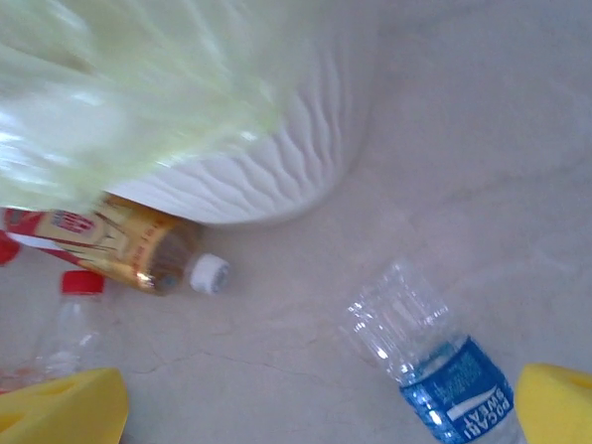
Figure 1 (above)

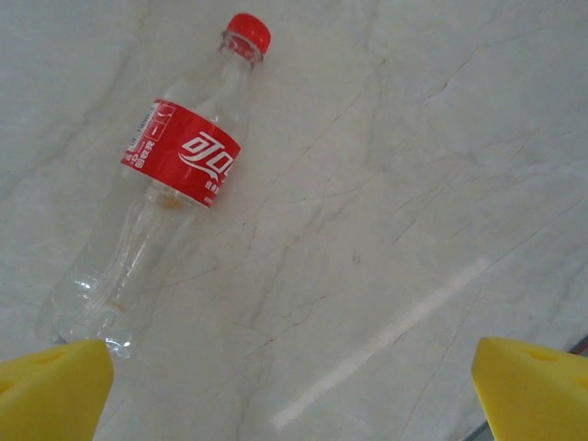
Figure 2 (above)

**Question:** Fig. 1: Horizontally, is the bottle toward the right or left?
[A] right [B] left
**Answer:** A

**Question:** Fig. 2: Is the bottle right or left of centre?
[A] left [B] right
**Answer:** A

